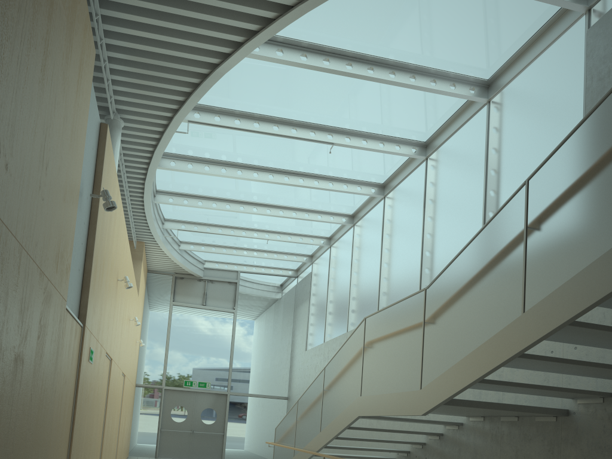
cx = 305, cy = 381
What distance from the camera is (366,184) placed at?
10178 millimetres

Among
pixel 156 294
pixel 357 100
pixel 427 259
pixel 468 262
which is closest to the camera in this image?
pixel 468 262

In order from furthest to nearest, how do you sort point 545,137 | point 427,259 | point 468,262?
1. point 427,259
2. point 545,137
3. point 468,262

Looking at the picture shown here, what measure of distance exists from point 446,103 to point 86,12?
5.47m

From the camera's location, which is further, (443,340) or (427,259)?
(427,259)

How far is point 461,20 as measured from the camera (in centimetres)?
584

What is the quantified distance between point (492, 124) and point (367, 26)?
2158 millimetres

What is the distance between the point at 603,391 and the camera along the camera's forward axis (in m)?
4.71

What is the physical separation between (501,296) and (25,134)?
10.5 feet

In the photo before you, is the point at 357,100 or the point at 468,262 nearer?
the point at 468,262

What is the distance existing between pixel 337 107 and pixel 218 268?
9.18 m

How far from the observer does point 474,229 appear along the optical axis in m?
7.07

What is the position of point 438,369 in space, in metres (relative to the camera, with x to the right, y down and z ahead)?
(1.20, -0.11, 4.61)

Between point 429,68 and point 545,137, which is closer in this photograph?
point 545,137

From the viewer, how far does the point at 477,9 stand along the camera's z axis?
5675 mm

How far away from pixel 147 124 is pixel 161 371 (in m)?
9.13

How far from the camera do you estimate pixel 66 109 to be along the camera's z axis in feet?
10.9

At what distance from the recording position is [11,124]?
7.56ft

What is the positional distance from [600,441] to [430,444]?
3.06 metres

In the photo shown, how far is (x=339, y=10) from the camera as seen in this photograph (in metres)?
5.69

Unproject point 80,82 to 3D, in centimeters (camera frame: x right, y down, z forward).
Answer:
(-162, -215, 365)

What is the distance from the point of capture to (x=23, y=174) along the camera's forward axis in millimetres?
2546

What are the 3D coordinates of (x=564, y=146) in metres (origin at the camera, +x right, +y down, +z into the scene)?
(1.70, -1.54, 3.33)
